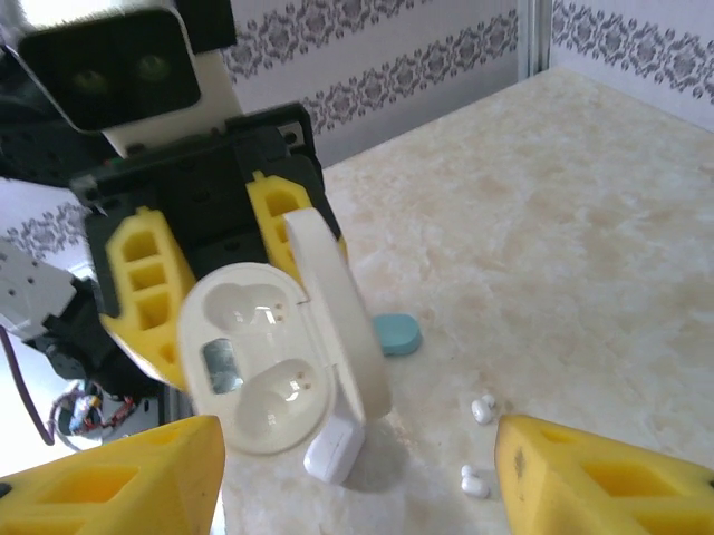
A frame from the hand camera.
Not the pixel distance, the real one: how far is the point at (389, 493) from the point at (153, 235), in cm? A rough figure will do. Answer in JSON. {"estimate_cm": 32}
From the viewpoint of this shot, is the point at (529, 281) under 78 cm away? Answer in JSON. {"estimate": true}
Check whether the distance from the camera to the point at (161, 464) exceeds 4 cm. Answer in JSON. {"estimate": true}
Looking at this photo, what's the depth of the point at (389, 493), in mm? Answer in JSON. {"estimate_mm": 375}
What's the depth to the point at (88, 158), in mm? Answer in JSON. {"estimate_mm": 250}
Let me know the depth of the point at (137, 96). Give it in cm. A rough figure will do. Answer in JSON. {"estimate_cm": 13}
